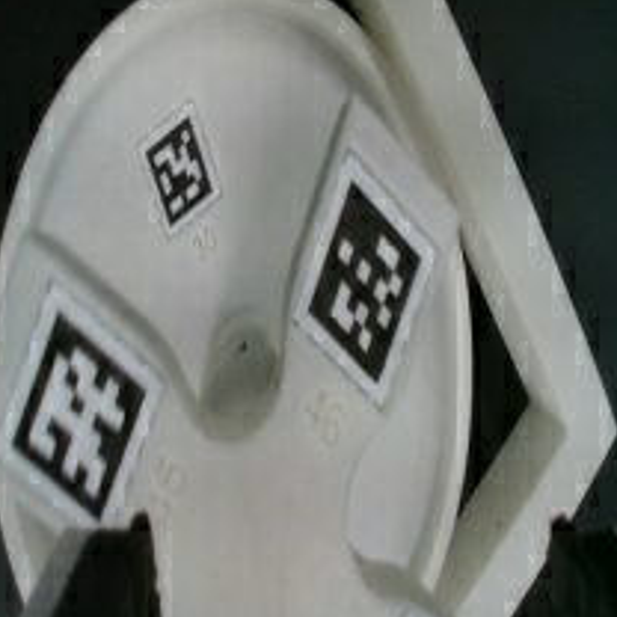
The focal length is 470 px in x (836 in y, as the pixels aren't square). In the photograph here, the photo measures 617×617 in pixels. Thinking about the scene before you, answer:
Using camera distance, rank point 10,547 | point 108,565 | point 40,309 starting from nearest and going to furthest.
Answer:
point 108,565 → point 40,309 → point 10,547

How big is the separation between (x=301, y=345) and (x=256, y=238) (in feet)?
0.36

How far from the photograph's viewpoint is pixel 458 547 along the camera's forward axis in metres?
0.23

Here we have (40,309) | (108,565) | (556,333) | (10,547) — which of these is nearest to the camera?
(108,565)

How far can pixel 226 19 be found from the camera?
0.645 ft

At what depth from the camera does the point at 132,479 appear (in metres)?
0.10

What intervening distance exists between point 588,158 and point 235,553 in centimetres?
21.5

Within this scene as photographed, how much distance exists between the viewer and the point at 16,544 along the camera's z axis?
19.2 cm

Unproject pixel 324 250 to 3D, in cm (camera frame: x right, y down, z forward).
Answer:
(0.4, -0.7, 10.6)

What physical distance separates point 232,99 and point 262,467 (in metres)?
0.12

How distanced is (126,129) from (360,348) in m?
0.14

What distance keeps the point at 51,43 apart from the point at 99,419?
0.13m

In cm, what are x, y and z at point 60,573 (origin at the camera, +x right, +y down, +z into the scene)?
(-3.7, 2.2, 7.1)

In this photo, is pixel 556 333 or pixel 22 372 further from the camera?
pixel 556 333

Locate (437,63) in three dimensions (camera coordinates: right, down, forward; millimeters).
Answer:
(53, -57, 192)

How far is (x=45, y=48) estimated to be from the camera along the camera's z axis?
195 millimetres

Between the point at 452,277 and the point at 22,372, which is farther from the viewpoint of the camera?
the point at 452,277

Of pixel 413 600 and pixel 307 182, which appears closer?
pixel 413 600

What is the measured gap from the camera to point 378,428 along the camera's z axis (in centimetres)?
11.1

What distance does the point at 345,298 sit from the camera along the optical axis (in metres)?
0.11

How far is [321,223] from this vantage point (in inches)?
4.13

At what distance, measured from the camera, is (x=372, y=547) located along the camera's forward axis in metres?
0.23
